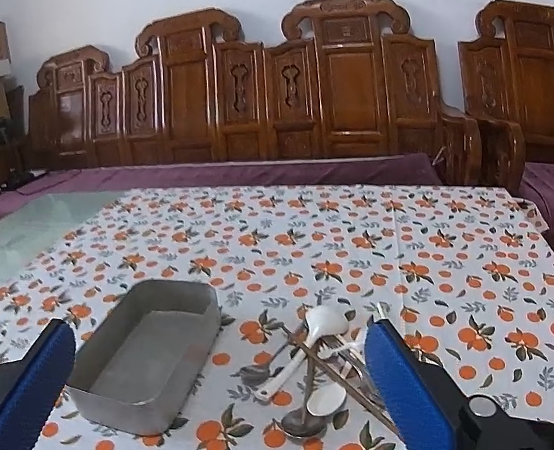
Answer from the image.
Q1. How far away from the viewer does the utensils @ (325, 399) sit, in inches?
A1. 14.3 inches

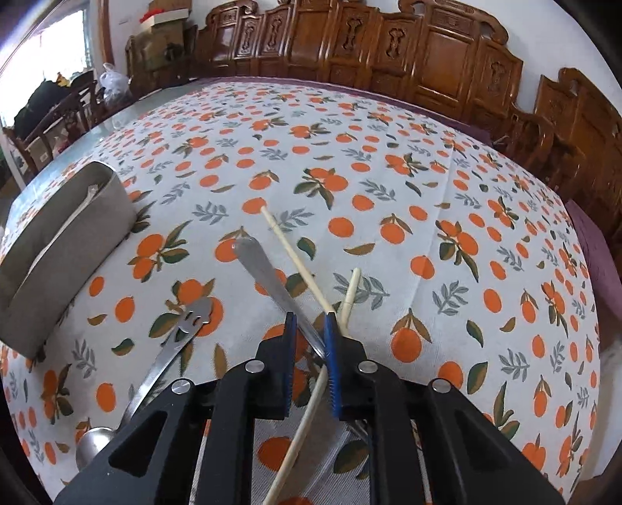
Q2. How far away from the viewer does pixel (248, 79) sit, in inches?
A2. 40.9 inches

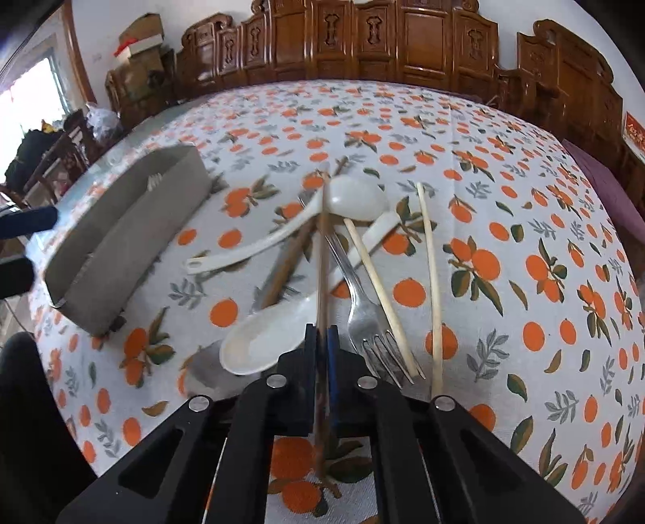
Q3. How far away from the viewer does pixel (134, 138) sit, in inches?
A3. 21.6 inches

